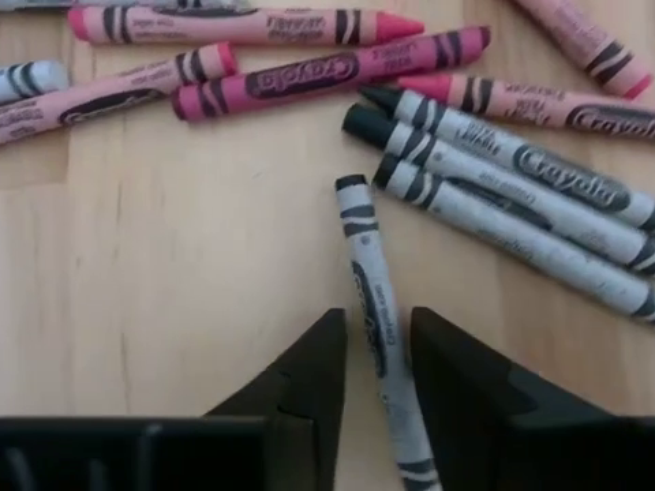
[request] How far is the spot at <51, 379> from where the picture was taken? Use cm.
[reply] 10.9 cm.
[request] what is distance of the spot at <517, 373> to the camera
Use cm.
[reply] 7.1 cm.
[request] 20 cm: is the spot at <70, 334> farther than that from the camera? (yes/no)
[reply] No.
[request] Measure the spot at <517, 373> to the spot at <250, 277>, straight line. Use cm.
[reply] 6.4 cm.
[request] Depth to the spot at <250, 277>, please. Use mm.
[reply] 109 mm.
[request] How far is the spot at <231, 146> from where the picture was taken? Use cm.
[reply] 11.3 cm.
